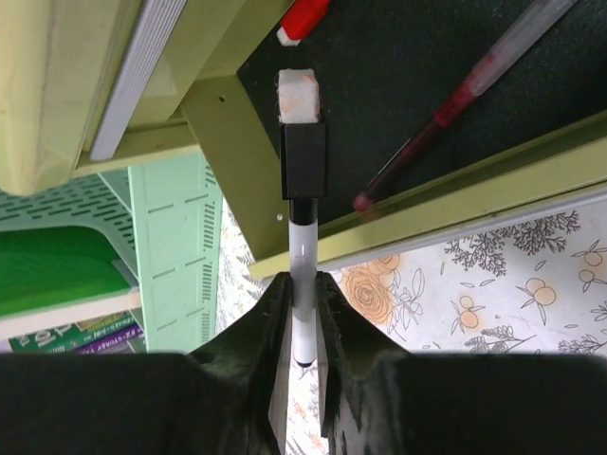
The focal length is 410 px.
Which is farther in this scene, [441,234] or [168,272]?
[168,272]

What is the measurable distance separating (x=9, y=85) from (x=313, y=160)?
104 mm

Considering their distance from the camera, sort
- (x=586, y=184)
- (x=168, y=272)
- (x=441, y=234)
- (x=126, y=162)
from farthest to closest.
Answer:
(x=168, y=272)
(x=126, y=162)
(x=441, y=234)
(x=586, y=184)

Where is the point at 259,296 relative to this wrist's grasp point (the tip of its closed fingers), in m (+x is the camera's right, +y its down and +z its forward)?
(-0.045, 0.049, 0.264)

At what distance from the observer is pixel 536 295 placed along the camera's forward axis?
0.202 meters

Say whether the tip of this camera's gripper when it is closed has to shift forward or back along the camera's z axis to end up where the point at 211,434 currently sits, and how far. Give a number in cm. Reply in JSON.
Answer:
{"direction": "back", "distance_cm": 10.3}

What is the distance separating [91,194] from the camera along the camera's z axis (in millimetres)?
486

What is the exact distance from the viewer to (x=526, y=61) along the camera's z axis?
6.45 inches

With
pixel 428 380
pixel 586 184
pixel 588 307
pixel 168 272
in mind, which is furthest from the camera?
pixel 168 272

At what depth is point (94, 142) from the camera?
21.1 cm

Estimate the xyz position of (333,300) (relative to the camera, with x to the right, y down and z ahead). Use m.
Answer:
(0.008, 0.020, 0.112)

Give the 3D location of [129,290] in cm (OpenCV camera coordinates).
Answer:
(-17.4, 6.3, 40.9)

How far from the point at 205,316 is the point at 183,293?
6.3cm

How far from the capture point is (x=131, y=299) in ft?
1.364

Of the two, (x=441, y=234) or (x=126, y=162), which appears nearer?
(x=441, y=234)

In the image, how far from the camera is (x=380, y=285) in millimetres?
282

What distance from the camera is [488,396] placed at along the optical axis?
0.031m

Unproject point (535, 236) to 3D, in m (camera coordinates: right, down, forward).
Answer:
(0.111, 0.004, 0.194)

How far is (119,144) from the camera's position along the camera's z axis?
0.792 feet

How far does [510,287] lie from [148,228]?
29.3 cm

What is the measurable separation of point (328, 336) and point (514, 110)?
14.0 centimetres

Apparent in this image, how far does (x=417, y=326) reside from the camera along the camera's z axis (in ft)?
0.876

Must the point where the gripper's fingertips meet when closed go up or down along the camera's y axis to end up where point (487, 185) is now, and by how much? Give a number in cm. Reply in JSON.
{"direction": "up", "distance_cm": 3.4}

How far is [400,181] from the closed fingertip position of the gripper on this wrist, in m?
0.105

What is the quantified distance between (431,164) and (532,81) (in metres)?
0.059

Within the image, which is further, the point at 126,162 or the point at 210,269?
the point at 210,269

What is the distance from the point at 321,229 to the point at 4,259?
1.077 feet
